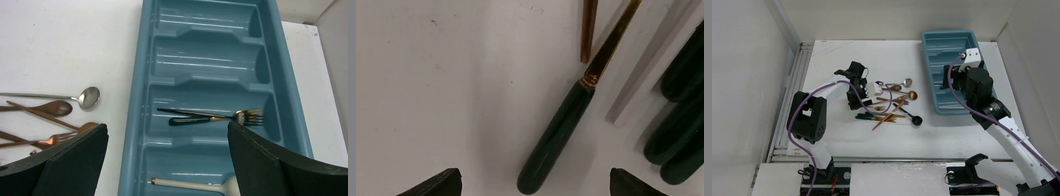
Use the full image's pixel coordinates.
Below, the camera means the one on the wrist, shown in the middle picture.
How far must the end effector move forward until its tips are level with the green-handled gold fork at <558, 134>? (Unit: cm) 2.2 cm.
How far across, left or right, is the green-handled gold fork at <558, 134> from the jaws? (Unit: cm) That's 1.3 cm right.
